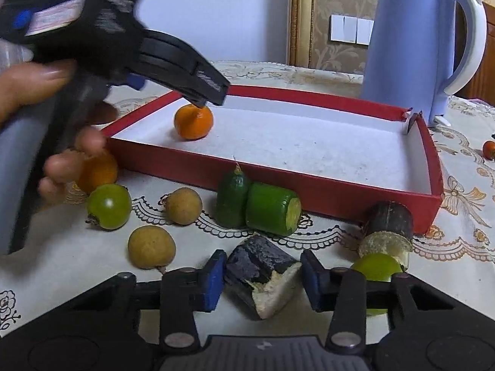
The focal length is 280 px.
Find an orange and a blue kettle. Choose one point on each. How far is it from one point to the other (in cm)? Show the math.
Orange: at (193, 122), depth ≈ 28.5 cm
Blue kettle: at (414, 46), depth ≈ 31.4 cm
Offset in the image plane ≈ 30.7 cm
Depth offset = 31.4 − 28.5 = 2.9 cm
Straight-line distance = √(offset in the image plane² + depth offset²) = √(30.7² + 2.9²) = 30.8 cm
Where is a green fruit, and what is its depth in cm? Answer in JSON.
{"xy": [109, 206], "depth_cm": 17.9}
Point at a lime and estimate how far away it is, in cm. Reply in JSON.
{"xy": [376, 270], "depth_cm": 13.4}
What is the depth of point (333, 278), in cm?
9.6
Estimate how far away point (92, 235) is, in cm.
18.5
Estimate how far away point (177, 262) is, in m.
0.17
